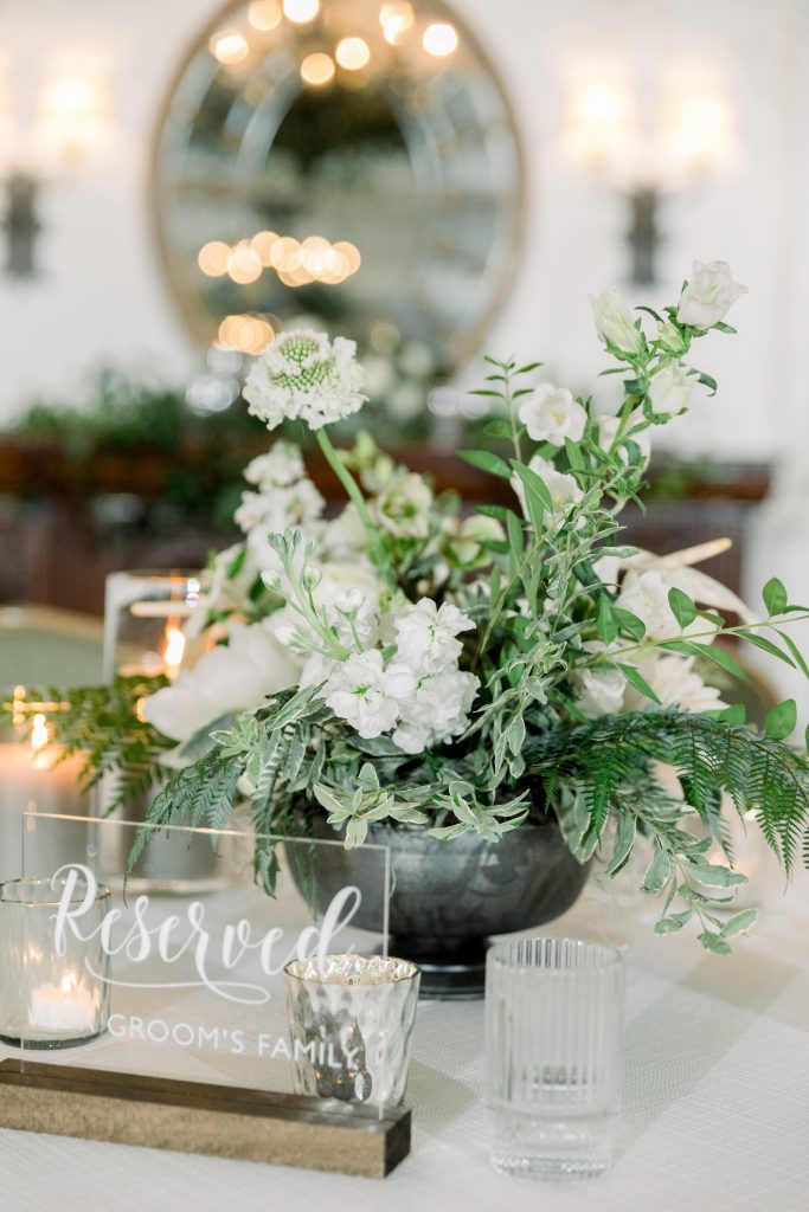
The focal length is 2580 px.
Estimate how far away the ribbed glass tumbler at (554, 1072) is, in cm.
125.7
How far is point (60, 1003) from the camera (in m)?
1.371
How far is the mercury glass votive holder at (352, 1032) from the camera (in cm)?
129.6
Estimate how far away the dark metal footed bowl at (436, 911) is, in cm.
147.1
